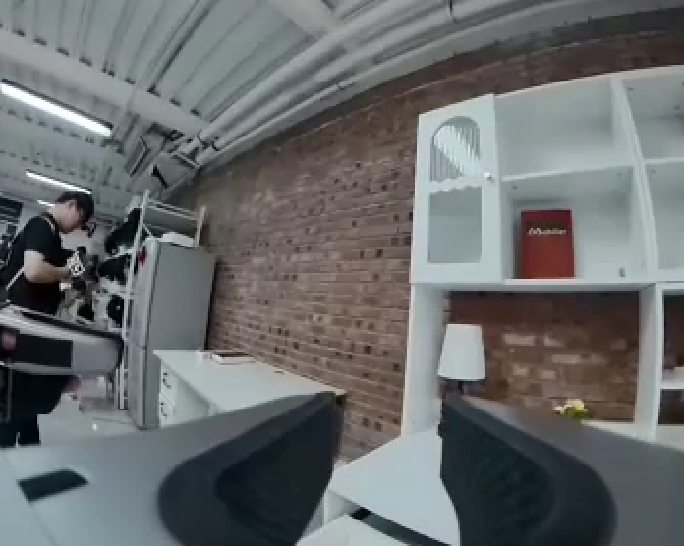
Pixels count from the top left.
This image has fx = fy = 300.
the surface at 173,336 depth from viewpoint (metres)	2.34
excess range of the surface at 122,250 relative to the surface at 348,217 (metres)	1.61
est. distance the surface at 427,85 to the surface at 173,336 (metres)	2.59
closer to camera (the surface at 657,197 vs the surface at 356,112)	surface at 657,197
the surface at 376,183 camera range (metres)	1.54
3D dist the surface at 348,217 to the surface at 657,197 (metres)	1.41
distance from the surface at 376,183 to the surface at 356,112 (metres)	0.60
